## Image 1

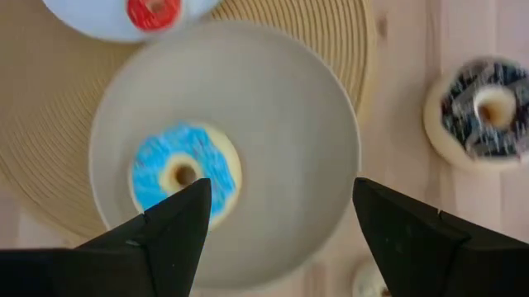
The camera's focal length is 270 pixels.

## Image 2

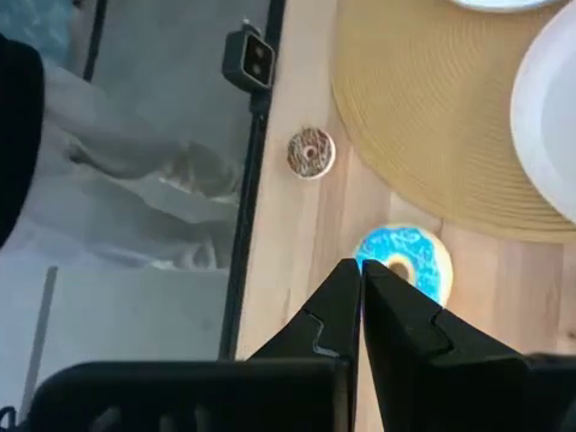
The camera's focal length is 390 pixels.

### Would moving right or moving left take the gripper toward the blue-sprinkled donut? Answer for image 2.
right

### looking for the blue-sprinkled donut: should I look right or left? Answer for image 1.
left

